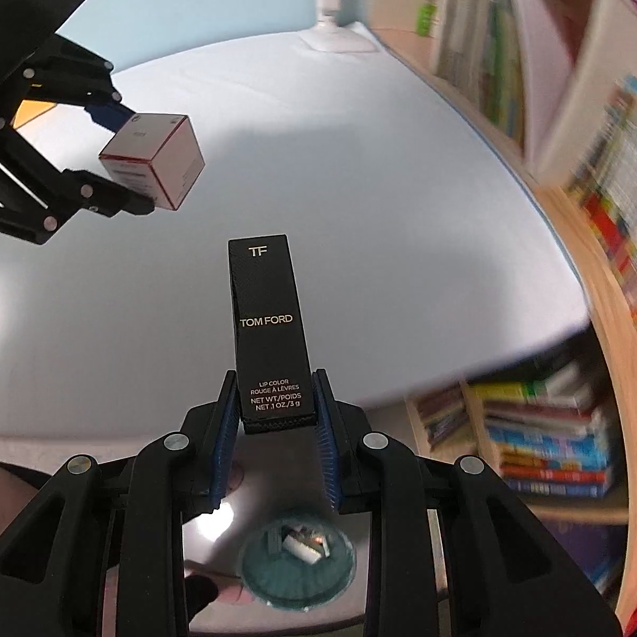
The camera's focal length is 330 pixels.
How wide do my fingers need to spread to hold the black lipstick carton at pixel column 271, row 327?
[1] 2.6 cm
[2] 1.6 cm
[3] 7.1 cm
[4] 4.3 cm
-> 1
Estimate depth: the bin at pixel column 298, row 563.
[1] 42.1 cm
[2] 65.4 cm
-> 2
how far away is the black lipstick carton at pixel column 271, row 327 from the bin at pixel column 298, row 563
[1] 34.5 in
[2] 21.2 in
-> 1
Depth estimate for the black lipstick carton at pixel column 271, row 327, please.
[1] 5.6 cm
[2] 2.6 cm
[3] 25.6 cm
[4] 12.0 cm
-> 4
